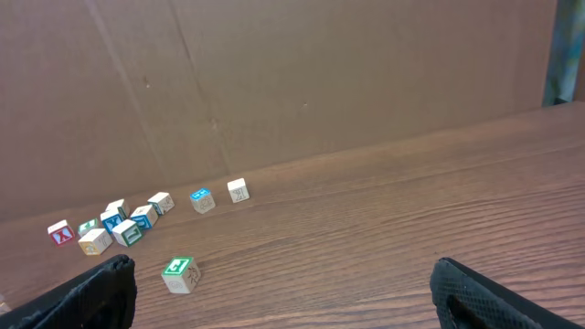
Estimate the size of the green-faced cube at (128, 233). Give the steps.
Actual size ≈ 3.9 cm
Edges: (121, 223), (134, 243)
Apparent size = √((134 − 121)² + (243 − 223)²) = 24 px
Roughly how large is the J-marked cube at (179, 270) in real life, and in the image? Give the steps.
Actual size ≈ 4.4 cm
Edges: (173, 259), (190, 292)
Apparent size = √((190 − 173)² + (292 − 259)²) = 37 px
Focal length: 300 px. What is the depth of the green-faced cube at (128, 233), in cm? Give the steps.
Depth = focal length × actual size ÷ apparent size = 300 × 3.9 ÷ 24 = 48.8 cm
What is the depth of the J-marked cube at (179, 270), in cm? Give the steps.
Depth = focal length × actual size ÷ apparent size = 300 × 4.4 ÷ 37 = 35.7 cm
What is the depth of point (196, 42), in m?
0.539
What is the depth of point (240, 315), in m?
0.310
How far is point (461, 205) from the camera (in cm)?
38.5
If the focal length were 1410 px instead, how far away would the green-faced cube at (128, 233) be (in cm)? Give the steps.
Depth = focal length × actual size ÷ apparent size = 1410 × 3.9 ÷ 24 = 229.1 cm
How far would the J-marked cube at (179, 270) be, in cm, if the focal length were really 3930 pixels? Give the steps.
Depth = focal length × actual size ÷ apparent size = 3930 × 4.4 ÷ 37 = 467.4 cm
